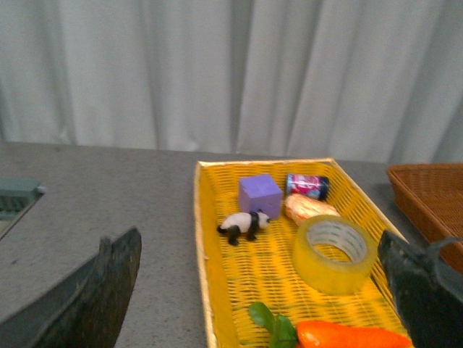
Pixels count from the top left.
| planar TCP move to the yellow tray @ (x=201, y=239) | Left: 0.049 m; down: 0.191 m |
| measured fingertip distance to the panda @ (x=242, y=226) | 0.352 m |
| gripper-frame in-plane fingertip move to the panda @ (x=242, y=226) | Right: 0.008 m; down: 0.222 m |
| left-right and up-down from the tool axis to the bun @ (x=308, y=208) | Right: 0.117 m; down: 0.211 m |
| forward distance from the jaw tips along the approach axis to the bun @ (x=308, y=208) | 0.305 m |
